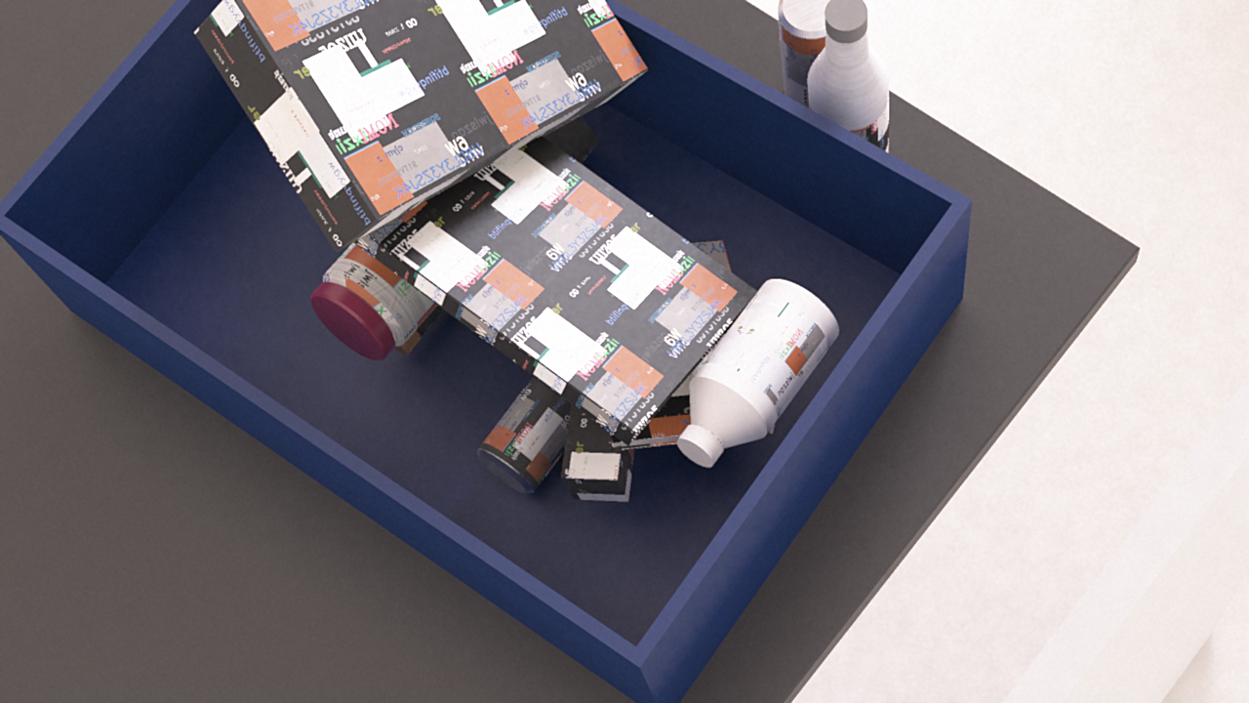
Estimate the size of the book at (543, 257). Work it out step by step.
Real size ~ 21.4 cm
Edge pixels: (449, 188), (694, 369)
Apparent size = sqrt((694 - 449)**2 + (369 - 188)**2) = 305 px
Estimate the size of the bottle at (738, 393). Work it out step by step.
Real size ~ 14.4 cm
Edge pixels: (690, 458), (812, 295)
Apparent size = sqrt((812 - 690)**2 + (458 - 295)**2) = 204 px
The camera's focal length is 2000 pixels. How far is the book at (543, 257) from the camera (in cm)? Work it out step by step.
Distance = focal length * real size / apparent size = 2000 * 21.4 / 305 = 140.3 cm
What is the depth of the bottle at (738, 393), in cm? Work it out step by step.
Distance = focal length * real size / apparent size = 2000 * 14.4 / 204 = 141.2 cm
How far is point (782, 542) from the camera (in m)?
1.458
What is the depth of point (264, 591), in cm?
152.2
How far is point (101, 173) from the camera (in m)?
1.554
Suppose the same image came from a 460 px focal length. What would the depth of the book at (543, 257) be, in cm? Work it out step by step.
Distance = focal length * real size / apparent size = 460 * 21.4 / 305 = 32.3 cm
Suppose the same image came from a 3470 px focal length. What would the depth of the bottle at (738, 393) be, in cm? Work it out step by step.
Distance = focal length * real size / apparent size = 3470 * 14.4 / 204 = 244.9 cm
